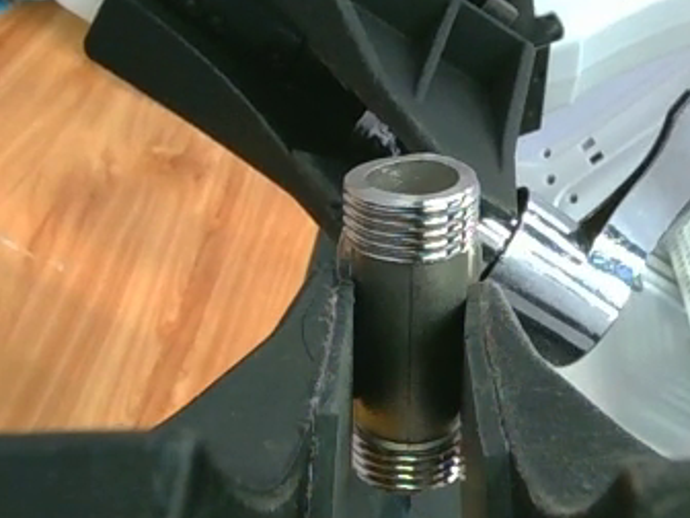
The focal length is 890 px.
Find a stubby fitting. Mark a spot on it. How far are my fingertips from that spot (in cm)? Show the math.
Where the fingertips would meet: at (414, 294), depth: about 14.9 cm
Stubby fitting: at (411, 196), depth: about 12.3 cm
Forward = object depth - fingertip depth = 12.3 - 14.9 = -2.6 cm
Right of the fingertips: about 0.0 cm
Down from the fingertips: about -1.7 cm
Distance = sqrt(forward^2 + right^2 + down^2) = sqrt((-2.6)^2 + 0.0^2 + (-1.7)^2) = 3.1 cm
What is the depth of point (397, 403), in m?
0.130
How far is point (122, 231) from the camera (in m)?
0.555
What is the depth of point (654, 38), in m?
0.386
